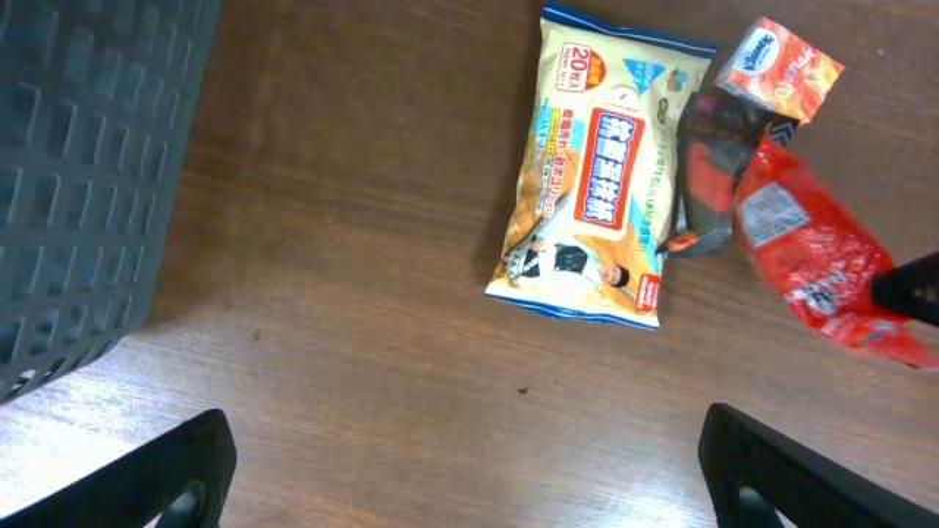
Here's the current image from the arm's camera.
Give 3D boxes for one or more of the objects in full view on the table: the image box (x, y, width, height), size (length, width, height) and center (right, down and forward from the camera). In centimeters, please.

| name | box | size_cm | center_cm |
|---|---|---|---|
| white blue snack bag | [486, 4, 230, 325] | [22.6, 13.0, 3.9] | [10.0, -7.1, 36.4] |

